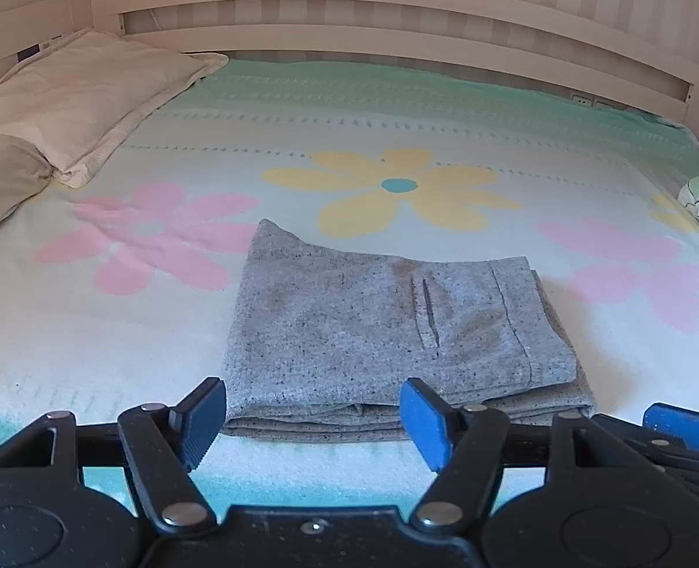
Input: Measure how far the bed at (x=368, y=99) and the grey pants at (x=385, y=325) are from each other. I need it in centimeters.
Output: 69 cm
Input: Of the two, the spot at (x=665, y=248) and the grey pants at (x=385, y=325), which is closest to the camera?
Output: The grey pants at (x=385, y=325)
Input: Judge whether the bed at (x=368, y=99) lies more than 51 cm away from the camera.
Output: Yes
